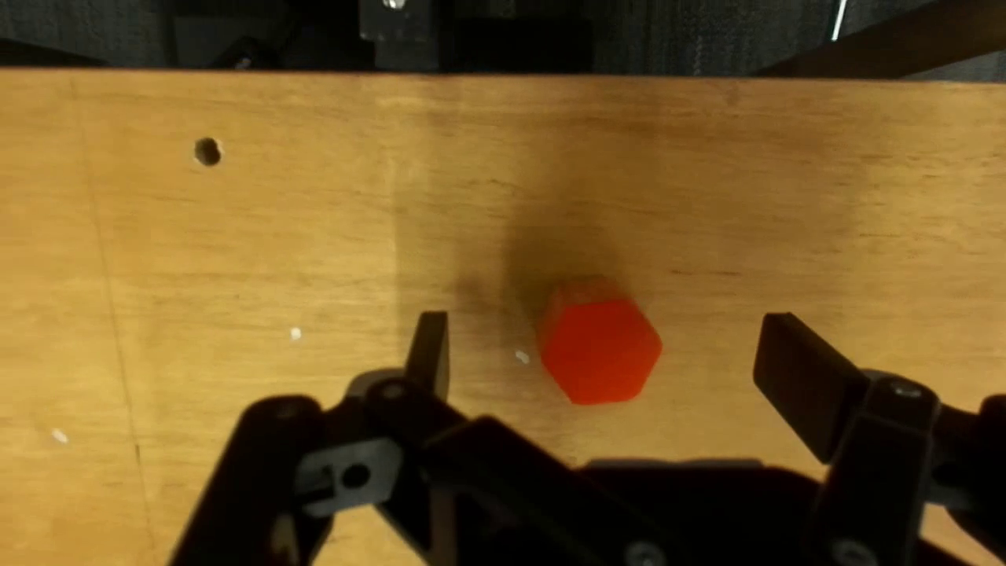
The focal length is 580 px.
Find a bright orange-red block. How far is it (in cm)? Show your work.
Location: (599, 339)
Opposite edges: (552, 375), (638, 309)
Apparent size = sqrt((638 - 552)^2 + (375 - 309)^2) = 108 px
True size: about 3.5 cm
Distance = focal length * true size / apparent size = 580 * 3.5 / 108 = 18.8 cm
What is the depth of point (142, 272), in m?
0.206
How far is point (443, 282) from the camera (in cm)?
20.9
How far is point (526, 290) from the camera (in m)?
0.210
